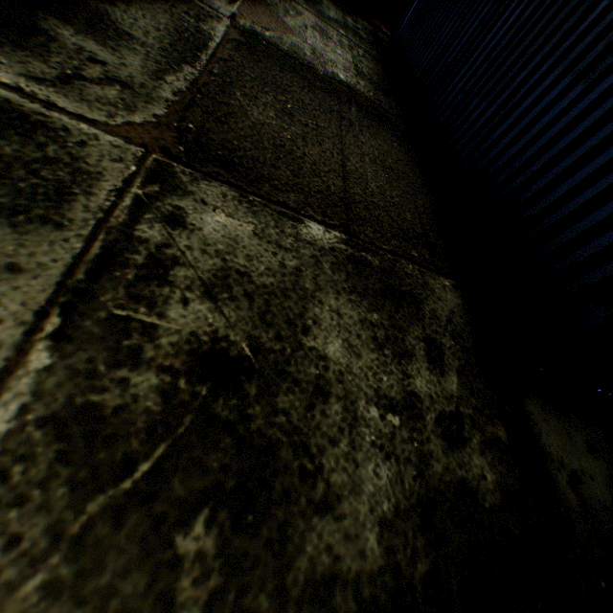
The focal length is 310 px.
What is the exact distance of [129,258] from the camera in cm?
220

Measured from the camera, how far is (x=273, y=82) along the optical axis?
495 centimetres

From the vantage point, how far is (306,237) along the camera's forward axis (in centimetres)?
325

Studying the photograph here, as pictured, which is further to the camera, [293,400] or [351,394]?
[351,394]

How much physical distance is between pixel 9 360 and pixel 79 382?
13.5 inches

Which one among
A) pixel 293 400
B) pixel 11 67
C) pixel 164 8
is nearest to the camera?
pixel 293 400

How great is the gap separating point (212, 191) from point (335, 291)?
154 centimetres

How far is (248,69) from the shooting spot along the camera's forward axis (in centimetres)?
479

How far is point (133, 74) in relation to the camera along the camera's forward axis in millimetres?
3369

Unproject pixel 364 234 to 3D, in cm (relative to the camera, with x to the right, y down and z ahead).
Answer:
(72, -90, 380)

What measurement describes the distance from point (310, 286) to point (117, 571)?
2.22m

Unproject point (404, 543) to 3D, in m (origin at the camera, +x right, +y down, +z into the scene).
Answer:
(0.65, 1.56, 2.02)

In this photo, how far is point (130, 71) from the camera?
3373mm

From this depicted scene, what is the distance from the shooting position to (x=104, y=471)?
153 centimetres

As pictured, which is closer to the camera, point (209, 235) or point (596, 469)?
point (209, 235)

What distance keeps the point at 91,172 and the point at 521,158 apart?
5.02m

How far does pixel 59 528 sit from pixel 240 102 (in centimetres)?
466

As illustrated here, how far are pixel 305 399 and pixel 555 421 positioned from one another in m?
3.22

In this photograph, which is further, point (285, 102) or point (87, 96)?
point (285, 102)

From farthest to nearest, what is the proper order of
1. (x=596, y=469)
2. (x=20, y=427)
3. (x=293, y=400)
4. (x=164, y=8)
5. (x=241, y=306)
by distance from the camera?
(x=164, y=8) > (x=596, y=469) > (x=241, y=306) > (x=293, y=400) > (x=20, y=427)

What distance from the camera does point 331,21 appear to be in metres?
9.29

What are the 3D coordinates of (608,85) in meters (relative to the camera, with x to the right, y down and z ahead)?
(3.34, -2.44, 3.39)

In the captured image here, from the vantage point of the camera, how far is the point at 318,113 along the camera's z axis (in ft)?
16.8
